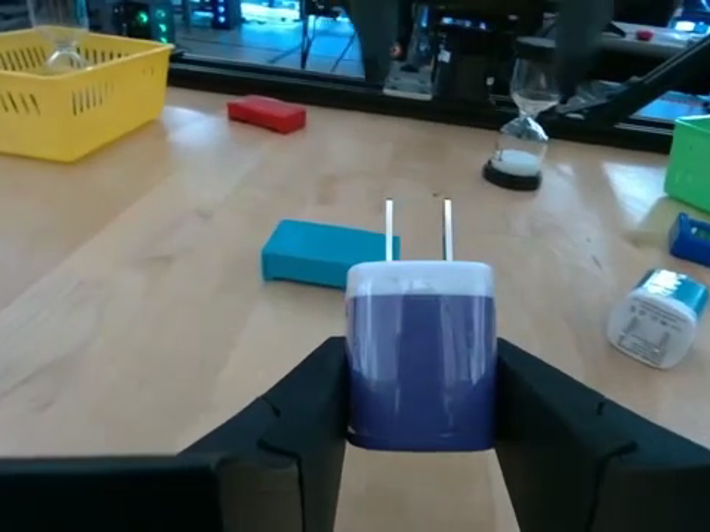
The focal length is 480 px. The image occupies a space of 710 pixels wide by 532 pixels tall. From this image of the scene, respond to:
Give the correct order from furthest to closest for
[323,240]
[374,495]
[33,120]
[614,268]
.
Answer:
[33,120] > [614,268] > [323,240] > [374,495]

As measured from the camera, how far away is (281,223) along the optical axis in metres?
0.238

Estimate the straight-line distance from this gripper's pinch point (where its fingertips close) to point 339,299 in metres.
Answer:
0.110

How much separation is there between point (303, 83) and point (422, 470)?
1.430 feet

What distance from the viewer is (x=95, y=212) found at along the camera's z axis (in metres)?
0.265

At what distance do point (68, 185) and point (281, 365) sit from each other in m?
0.201

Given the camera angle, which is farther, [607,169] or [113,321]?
[607,169]

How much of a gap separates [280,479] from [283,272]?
170 millimetres

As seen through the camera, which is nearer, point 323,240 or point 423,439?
point 423,439

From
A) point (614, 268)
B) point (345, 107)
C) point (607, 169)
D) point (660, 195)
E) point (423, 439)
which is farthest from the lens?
point (345, 107)

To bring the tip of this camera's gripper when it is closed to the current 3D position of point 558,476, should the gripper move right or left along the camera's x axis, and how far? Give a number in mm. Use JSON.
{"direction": "right", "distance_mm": 17}

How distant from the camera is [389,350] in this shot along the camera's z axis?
89 mm

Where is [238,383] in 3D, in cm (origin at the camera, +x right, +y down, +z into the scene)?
(-4.1, 4.2, 17.0)

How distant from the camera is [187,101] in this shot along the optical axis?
463 mm

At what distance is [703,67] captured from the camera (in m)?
0.436

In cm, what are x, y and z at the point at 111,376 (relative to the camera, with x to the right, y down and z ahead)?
(-8.5, 3.8, 16.8)

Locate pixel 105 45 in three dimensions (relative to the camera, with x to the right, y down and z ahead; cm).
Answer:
(-20.4, -18.1, 39.7)

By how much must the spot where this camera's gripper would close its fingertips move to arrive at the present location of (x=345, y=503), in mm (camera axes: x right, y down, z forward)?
(-16, 48, 27)

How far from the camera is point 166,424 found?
15.3 cm

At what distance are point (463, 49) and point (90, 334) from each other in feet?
1.428

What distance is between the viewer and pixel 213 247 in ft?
0.805

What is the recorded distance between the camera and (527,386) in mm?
80

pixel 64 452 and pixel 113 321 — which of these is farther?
pixel 113 321

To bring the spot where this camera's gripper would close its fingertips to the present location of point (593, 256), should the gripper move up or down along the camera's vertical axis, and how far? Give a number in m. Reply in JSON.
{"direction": "up", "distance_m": 0.026}

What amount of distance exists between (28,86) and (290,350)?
0.762 feet

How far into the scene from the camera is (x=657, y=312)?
18.7cm
